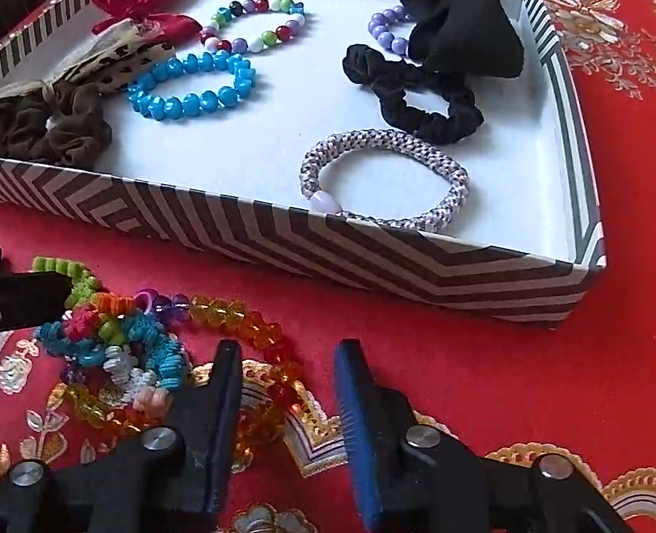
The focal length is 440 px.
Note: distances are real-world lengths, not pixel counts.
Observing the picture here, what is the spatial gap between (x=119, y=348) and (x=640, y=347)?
7.00 inches

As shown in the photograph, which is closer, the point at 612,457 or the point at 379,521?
the point at 379,521

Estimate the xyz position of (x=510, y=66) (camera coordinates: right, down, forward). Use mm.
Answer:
(83, -87, 170)

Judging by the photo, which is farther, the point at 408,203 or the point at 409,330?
the point at 408,203

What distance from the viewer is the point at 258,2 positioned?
0.827 feet

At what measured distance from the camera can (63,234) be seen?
6.54 inches

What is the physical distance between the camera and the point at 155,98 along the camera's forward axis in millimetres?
195

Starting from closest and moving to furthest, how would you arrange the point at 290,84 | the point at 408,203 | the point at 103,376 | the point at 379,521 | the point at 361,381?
the point at 379,521
the point at 361,381
the point at 103,376
the point at 408,203
the point at 290,84

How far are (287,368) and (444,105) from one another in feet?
0.457

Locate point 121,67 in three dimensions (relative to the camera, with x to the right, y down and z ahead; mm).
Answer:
(-113, -110, 206)

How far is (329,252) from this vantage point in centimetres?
12.7

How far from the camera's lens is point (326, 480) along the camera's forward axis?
0.375 ft

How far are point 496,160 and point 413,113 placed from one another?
0.132ft

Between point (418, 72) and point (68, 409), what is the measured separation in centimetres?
20.5

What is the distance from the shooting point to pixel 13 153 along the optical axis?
0.174 meters

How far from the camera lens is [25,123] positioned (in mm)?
176

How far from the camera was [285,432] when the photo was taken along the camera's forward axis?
0.400 ft

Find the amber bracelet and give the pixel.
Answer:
[234,315]
